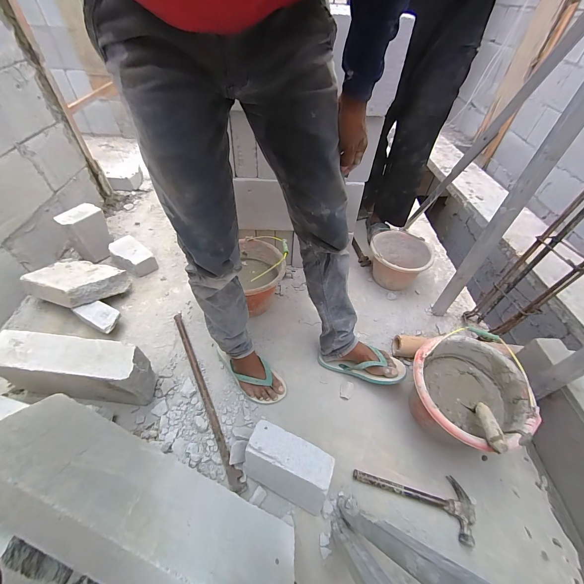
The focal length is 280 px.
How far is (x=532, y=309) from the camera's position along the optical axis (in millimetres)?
829

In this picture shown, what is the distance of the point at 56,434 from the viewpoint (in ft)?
1.701

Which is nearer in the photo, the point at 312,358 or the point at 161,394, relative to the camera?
the point at 161,394

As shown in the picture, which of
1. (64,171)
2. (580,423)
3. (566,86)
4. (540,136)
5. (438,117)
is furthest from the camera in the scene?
(540,136)

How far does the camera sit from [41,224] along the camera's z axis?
41.61 inches

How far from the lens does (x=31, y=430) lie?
19.50 inches

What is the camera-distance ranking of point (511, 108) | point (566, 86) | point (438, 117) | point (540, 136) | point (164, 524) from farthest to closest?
1. point (540, 136)
2. point (566, 86)
3. point (438, 117)
4. point (511, 108)
5. point (164, 524)

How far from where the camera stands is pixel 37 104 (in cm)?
105.5

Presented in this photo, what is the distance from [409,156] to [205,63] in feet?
3.004

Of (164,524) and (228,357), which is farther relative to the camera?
(228,357)

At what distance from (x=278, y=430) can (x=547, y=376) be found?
2.299 feet

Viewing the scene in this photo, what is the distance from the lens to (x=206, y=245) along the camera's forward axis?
52.1 cm

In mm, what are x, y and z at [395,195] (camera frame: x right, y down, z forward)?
(438, -409, 1179)

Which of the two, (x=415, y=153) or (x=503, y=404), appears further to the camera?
(x=415, y=153)

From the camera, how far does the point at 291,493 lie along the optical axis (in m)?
0.639

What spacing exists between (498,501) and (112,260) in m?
1.470

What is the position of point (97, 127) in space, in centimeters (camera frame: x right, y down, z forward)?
(-98.8, -83.2, 140.4)

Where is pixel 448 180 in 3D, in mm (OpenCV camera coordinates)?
(582, -416, 1033)

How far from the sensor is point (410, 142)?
3.447 ft

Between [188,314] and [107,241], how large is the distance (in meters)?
0.505

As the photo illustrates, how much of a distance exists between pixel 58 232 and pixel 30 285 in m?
0.275

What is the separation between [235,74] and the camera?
415 millimetres

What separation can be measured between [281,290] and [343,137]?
0.668 meters
